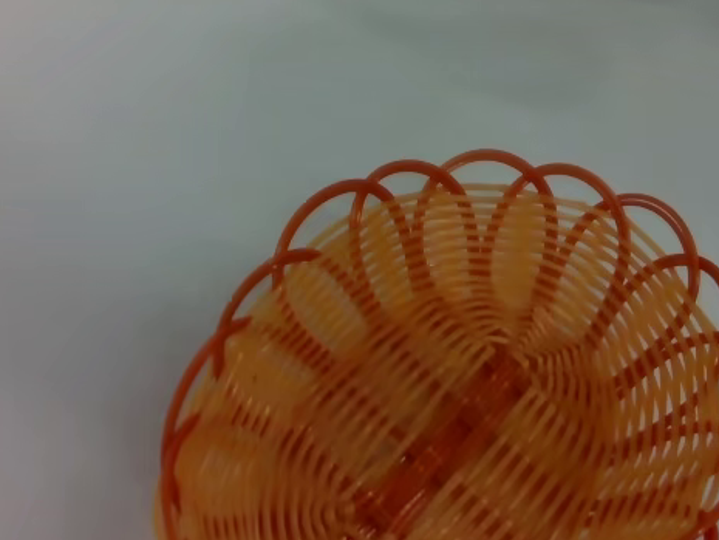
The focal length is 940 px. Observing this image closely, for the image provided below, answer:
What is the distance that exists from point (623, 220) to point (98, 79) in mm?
199

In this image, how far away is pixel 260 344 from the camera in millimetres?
251

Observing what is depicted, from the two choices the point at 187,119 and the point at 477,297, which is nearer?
the point at 477,297

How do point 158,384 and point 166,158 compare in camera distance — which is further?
point 166,158

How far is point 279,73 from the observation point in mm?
377

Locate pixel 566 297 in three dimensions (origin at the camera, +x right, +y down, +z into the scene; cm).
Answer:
(6.5, 0.9, 30.0)

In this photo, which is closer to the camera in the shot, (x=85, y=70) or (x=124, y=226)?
(x=124, y=226)

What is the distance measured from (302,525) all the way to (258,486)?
0.015 metres

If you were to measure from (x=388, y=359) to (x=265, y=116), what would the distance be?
4.93 inches

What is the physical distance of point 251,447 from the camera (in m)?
0.248

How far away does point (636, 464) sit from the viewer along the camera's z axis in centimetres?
26.4

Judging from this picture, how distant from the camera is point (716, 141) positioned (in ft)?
1.298

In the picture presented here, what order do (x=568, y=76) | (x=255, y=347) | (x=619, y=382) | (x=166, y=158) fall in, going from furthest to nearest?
1. (x=568, y=76)
2. (x=166, y=158)
3. (x=619, y=382)
4. (x=255, y=347)

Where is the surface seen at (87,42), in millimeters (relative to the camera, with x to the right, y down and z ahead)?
(-107, -89, 369)

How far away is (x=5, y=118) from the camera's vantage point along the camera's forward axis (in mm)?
335

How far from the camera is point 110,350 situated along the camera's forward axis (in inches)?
11.02

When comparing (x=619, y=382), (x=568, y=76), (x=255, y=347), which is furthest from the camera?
(x=568, y=76)

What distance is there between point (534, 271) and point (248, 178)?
0.107 metres

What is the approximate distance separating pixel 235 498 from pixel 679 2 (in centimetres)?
34.3

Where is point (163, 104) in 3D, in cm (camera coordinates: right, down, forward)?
(-7.4, -6.3, 35.4)

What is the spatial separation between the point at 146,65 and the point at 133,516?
0.618ft

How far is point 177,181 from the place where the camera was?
330 millimetres

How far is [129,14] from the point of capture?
385 mm
